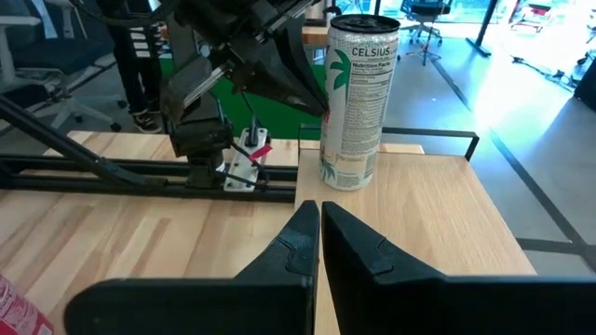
The side offset from the fingertips to the red Coca-Cola can at <23, 321> works out to 27.4 cm left.
The white canned beverage at <363, 33> lies ahead of the gripper tips, along the gripper axis, by 14.8 cm.
The end effector points straight at the white canned beverage at <363, 33> after shifting 3.9 cm right and 6.8 cm up.
From the hand camera's perspective, the red Coca-Cola can at <23, 321> is offset from the gripper centerline by 18.9 cm down.
